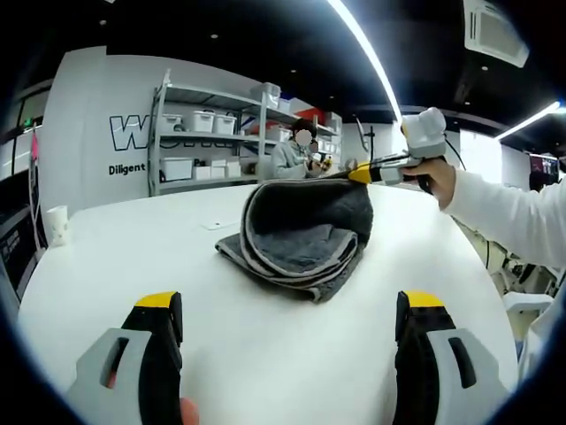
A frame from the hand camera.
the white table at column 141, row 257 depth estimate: 9 inches
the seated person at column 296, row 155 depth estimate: 70 inches
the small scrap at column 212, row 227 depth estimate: 16 inches
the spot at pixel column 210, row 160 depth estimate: 107 inches
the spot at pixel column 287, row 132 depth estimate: 127 inches
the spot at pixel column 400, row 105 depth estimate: 153 inches
